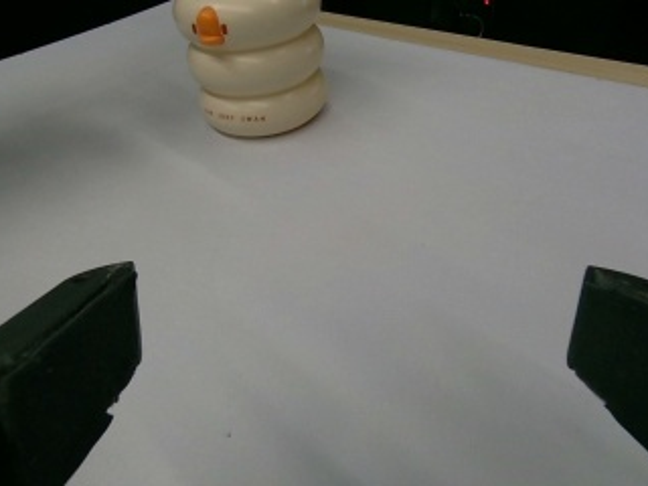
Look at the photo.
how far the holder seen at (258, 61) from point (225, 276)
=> around 0.151 meters
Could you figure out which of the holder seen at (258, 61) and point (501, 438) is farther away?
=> the holder seen at (258, 61)
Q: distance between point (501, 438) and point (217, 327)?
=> around 0.128 meters
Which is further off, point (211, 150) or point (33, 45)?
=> point (33, 45)
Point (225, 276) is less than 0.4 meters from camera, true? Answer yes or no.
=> yes
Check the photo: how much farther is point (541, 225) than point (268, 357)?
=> around 0.042 meters
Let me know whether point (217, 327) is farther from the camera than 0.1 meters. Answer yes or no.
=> yes
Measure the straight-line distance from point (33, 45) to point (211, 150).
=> around 0.490 meters
